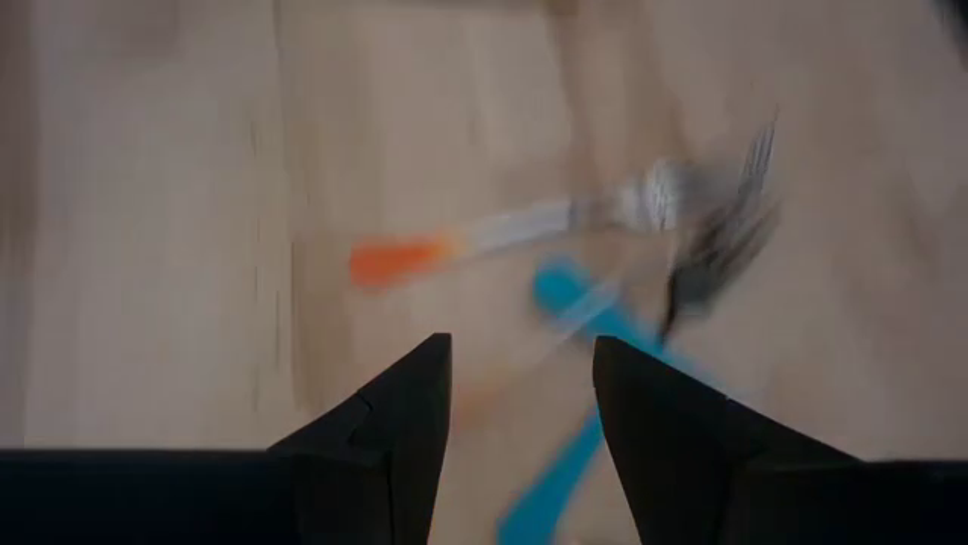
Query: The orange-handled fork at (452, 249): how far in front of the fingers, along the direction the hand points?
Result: 105 mm
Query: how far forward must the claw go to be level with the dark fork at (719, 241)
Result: 108 mm
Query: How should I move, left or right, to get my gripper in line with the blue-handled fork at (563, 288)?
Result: Right
